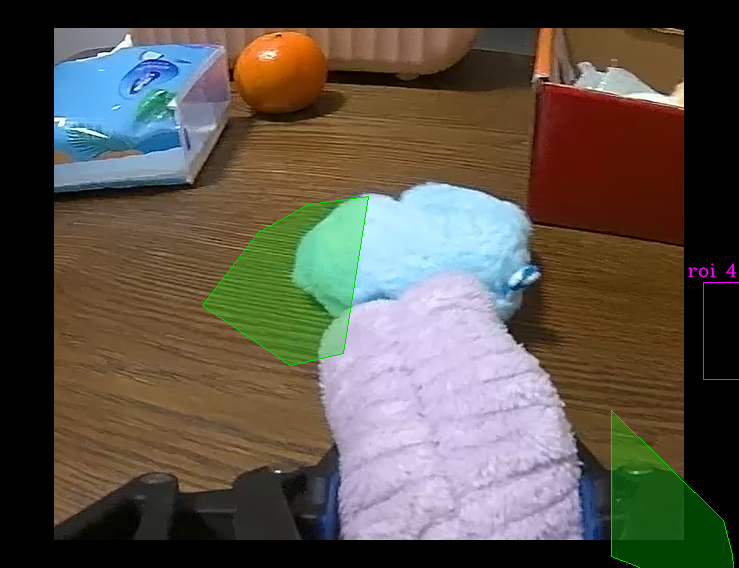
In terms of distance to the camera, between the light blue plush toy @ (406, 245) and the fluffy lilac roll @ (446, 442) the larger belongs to the light blue plush toy.
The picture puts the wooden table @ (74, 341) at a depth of 8.6 in.
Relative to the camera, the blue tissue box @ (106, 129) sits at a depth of 11.2 in.
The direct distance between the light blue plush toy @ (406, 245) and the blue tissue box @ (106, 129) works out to 7.6 in.
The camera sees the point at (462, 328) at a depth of 5.1 in.
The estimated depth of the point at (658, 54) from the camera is 15.3 in.
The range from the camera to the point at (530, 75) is 17.8 in.
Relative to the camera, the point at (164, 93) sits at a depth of 11.2 in.
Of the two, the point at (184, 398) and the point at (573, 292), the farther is the point at (573, 292).
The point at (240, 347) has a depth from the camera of 8.3 in.
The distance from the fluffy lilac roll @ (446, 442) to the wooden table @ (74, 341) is 6.9 in.
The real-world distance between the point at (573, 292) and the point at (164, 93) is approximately 8.9 in.
